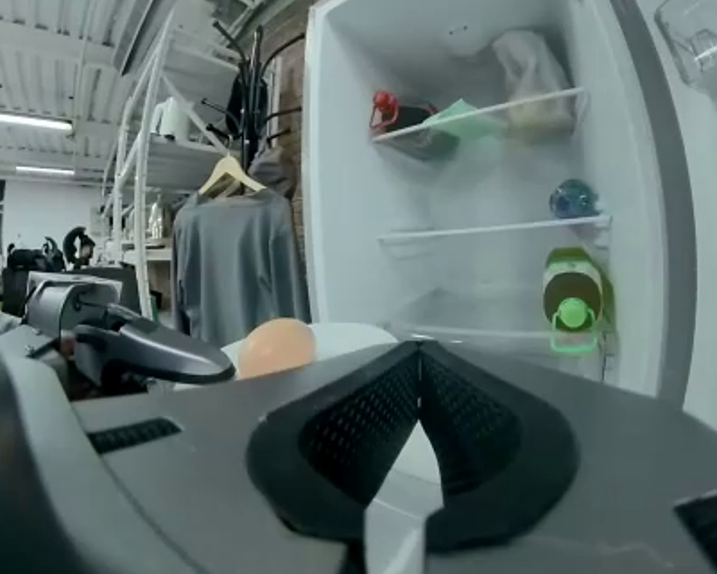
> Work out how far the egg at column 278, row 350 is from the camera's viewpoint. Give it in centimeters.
18.1 centimeters
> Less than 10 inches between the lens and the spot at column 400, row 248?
No
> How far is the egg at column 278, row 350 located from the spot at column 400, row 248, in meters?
0.454 meters
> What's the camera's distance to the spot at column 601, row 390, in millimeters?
60 millimeters
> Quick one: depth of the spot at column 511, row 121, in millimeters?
414 millimeters
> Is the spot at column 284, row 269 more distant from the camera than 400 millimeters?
Yes
